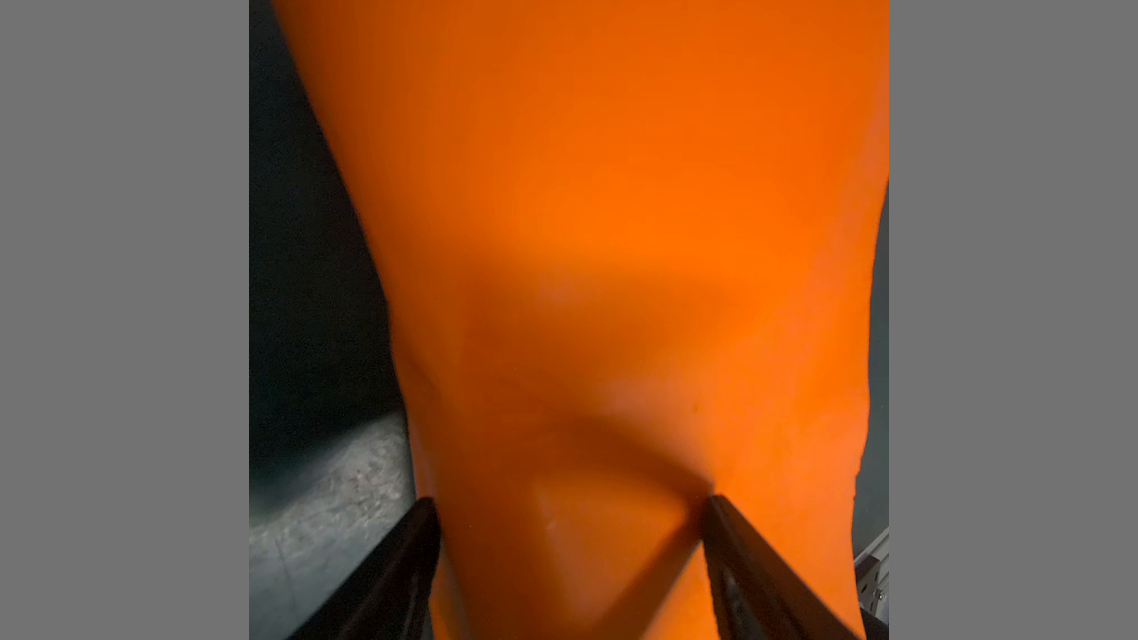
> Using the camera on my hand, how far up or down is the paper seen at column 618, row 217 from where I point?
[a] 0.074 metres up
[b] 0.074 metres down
[a]
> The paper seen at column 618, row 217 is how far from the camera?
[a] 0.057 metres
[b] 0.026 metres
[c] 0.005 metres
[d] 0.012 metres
[a]
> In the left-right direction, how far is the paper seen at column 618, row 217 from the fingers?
0.008 metres right
